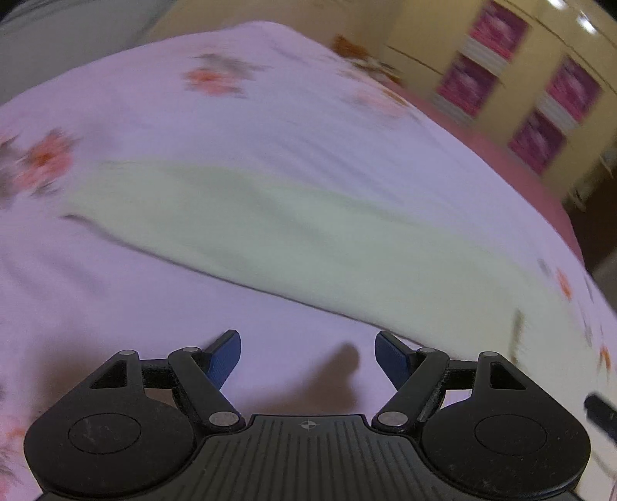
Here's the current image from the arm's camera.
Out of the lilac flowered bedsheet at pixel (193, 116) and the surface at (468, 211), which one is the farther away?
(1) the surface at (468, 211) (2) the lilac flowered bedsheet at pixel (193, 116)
(1)
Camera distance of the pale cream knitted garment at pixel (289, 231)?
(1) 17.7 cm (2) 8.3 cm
(1)
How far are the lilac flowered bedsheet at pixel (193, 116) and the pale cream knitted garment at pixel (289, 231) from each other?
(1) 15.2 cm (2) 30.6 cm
(1)
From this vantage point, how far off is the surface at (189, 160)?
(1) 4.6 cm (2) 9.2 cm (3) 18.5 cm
(3)
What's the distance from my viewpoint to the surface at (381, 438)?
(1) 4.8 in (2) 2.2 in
(2)
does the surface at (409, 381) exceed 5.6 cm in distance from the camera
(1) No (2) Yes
(2)
